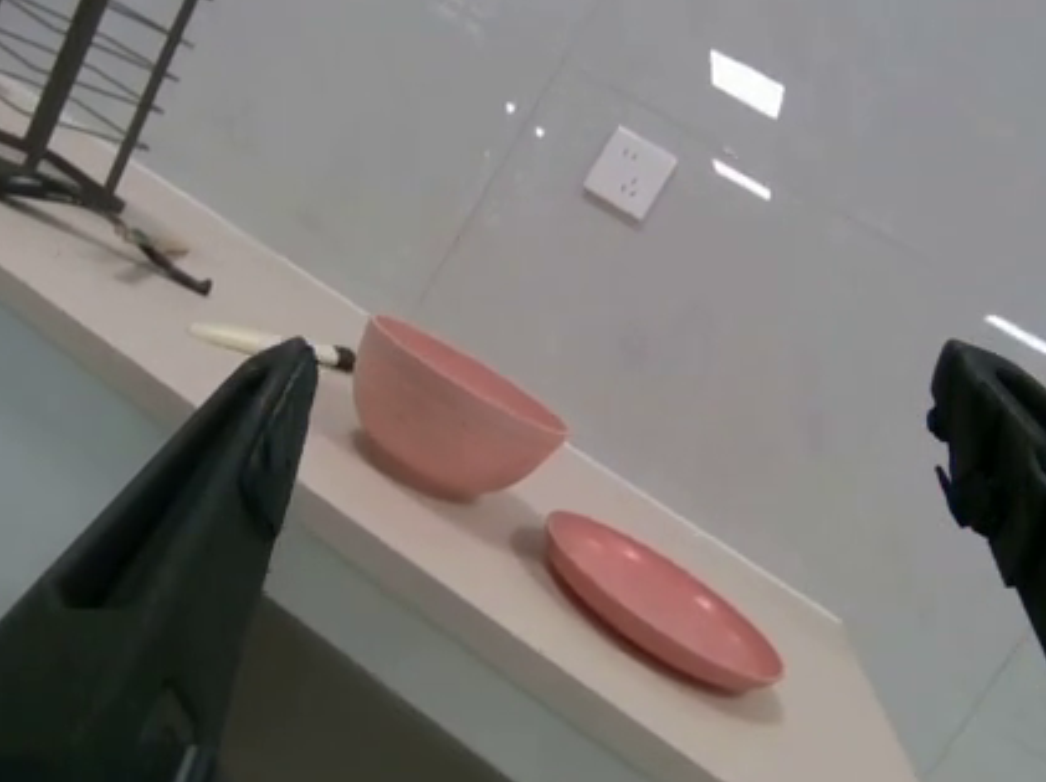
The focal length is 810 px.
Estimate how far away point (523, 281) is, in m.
0.998
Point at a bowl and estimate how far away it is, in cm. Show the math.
Position in the image: (450, 410)
Endpoints: (353, 370), (530, 471)
Size in the image = sqrt((530 - 353)^2 + (471 - 370)^2) = 204 px
True size ≈ 12.1 cm
Distance from the camera = focal length * true size / size in the image = 810 * 12.1 / 204 = 48.0 cm
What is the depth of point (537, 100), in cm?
98.9
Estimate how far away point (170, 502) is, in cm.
8.5
